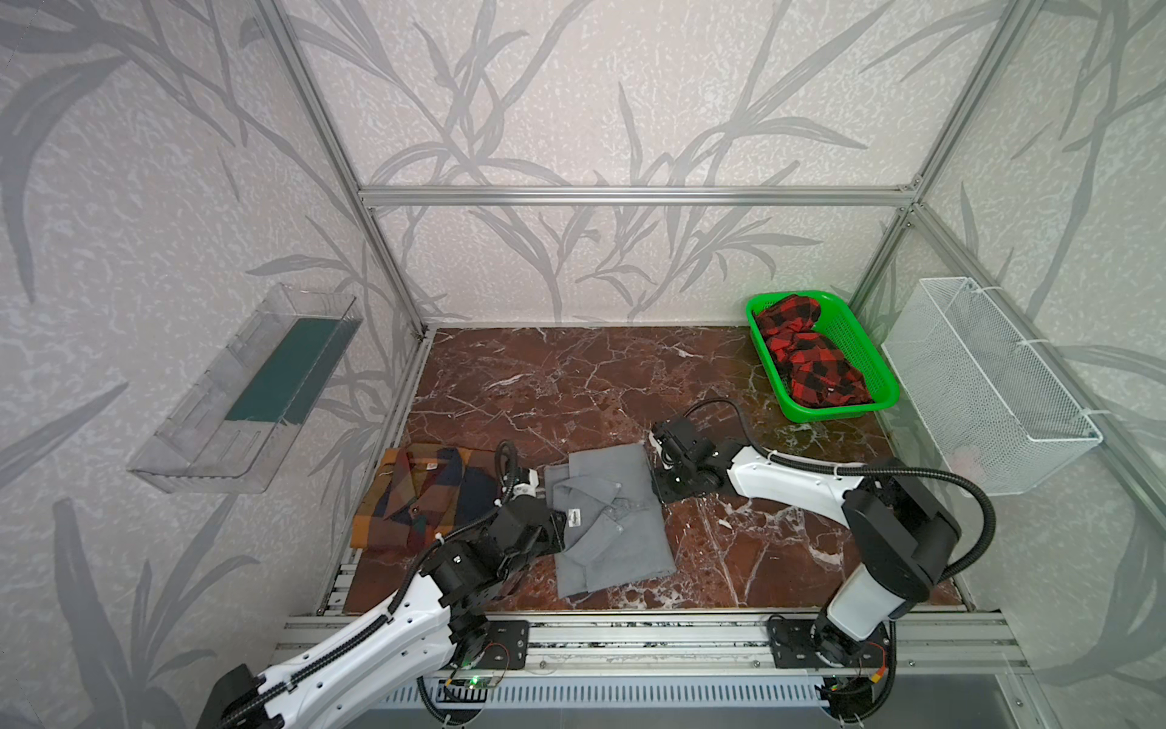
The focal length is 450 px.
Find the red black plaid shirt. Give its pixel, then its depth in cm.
(816, 373), 106.2 cm
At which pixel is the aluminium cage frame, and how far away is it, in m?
(371, 197), 0.962 m
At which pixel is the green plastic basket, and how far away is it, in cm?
(836, 322), 118.2 cm
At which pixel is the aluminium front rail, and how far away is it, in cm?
(559, 644), 76.7 cm
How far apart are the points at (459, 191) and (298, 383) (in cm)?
53.5
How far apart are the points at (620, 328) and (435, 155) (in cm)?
60.7
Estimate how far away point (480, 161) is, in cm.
92.7
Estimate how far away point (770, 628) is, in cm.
76.9
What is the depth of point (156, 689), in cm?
56.4
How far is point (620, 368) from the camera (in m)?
1.158
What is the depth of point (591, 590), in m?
0.779
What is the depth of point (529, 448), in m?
1.012
